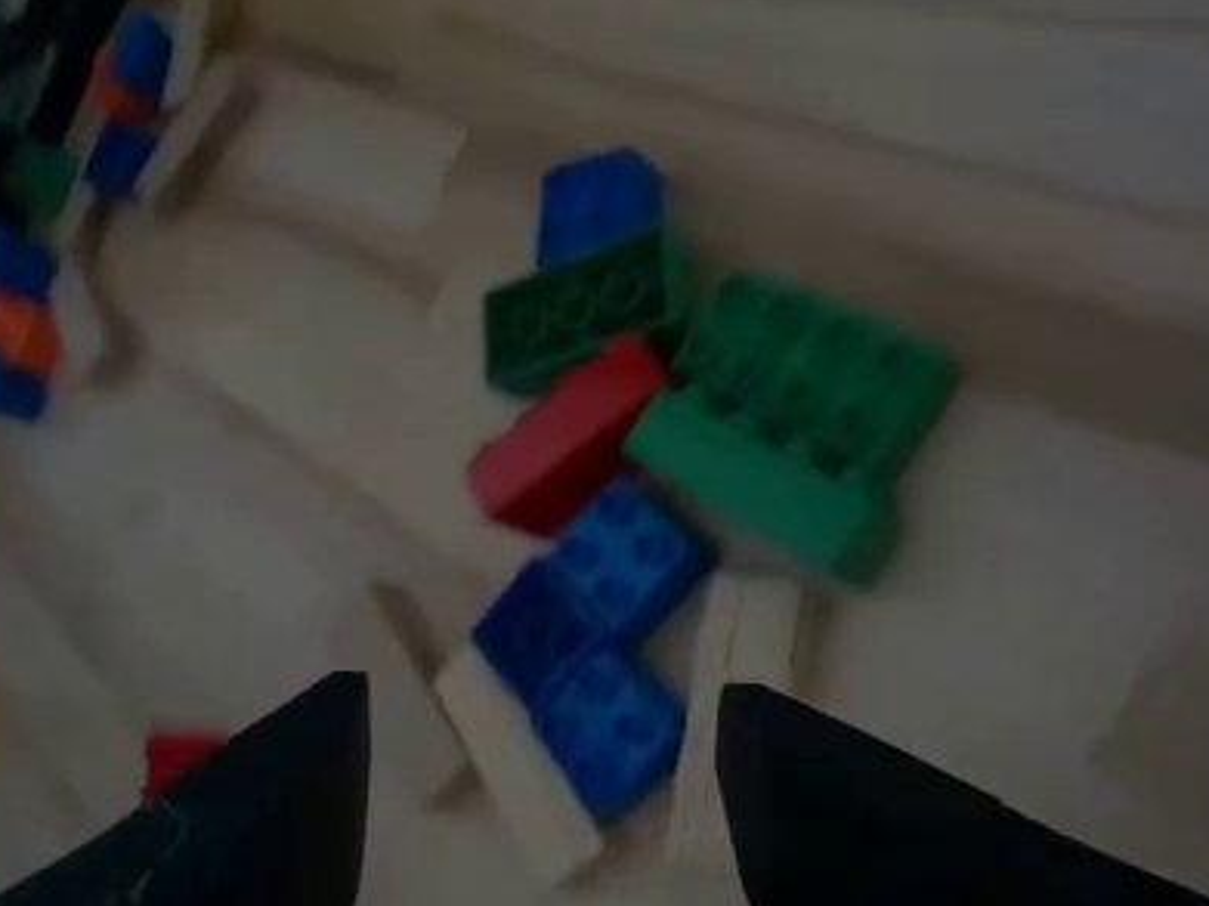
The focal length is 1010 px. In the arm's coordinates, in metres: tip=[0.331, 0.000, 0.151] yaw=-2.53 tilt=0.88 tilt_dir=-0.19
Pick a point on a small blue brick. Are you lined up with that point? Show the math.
Small blue brick: pixel (598, 190)
Spot straight below the gripper: (966, 746)
Gap right in the image ≈ -0.080 m
Gap up in the image ≈ 0.164 m
Image right, in the arm's axes = (cos(yaw), sin(yaw)) = (cos(-2.53), sin(-2.53)) = (-0.819, -0.574)
Image up, in the arm's axes = (-sin(yaw), cos(yaw)) = (0.574, -0.819)
Move = gap right × image right + gap up × image up = -0.080 × (-0.819, -0.574) + 0.164 × (0.574, -0.819) = (0.160, -0.088) m
Goal = tip + move = (0.331, 0.000) + (0.160, -0.088) = (0.491, -0.088) m
Distance to move = √(0.160² + (-0.088)²) = 0.183 m
Lined up (within 0.02 m)? 0.183 ≥ 0.02, so no
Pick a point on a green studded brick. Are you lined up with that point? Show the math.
Green studded brick: pixel (619, 289)
Spot straight below the gripper: (966, 746)
Gap right in the image ≈ -0.074 m
Gap up in the image ≈ 0.129 m
Image right, in the arm's axes = (cos(yaw), sin(yaw)) = (cos(-2.53), sin(-2.53)) = (-0.819, -0.574)
Image up, in the arm's axes = (-sin(yaw), cos(yaw)) = (0.574, -0.819)
Move = gap right × image right + gap up × image up = -0.074 × (-0.819, -0.574) + 0.129 × (0.574, -0.819) = (0.135, -0.063) m
Goal = tip + move = (0.331, 0.000) + (0.135, -0.063) = (0.466, -0.063) m
Distance to move = √(0.135² + (-0.063)²) = 0.149 m
Lined up (within 0.02 m)? 0.149 ≥ 0.02, so no
